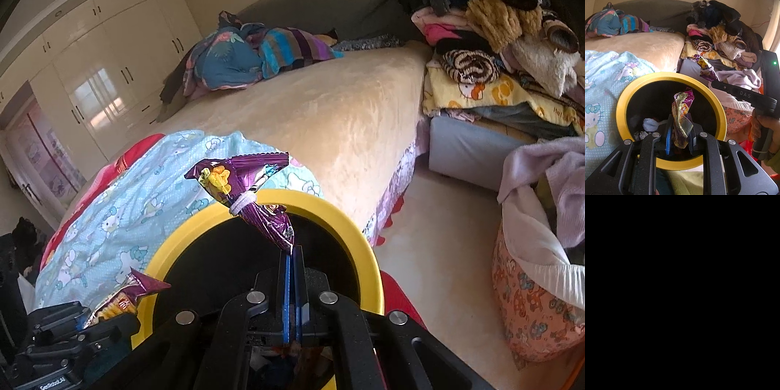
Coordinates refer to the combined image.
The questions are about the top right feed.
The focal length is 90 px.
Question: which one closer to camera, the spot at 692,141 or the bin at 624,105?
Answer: The spot at 692,141 is nearer the lens.

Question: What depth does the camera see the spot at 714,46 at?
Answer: 0.833 metres.

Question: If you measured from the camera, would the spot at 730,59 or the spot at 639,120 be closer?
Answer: The spot at 639,120 is in front.

